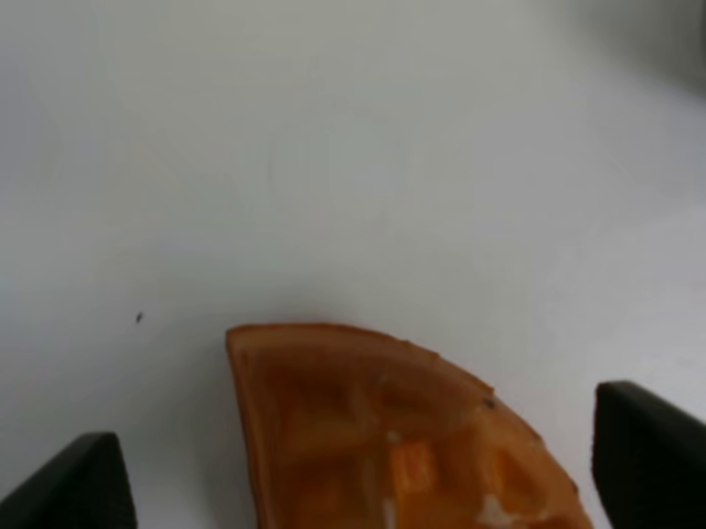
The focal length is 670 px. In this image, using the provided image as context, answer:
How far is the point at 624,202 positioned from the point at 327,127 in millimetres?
80

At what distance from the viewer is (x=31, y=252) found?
0.162 metres

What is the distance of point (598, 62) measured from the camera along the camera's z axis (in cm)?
17.3

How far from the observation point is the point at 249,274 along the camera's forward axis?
0.168m

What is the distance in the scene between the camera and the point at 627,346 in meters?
0.178

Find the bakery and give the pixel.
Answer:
(386,442)

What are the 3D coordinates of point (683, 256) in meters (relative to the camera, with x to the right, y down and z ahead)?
(0.088, -0.001, 0.180)

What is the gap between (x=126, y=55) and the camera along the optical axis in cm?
16.3

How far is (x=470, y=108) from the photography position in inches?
6.75

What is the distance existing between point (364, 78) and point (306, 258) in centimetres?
4.7

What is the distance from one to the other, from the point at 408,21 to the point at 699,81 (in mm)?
77

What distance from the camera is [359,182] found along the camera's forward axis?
170 millimetres

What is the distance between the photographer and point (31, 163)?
16.2 centimetres

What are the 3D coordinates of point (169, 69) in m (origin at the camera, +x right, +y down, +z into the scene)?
(-0.044, -0.046, 0.164)

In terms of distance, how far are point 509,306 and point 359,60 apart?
0.242 ft
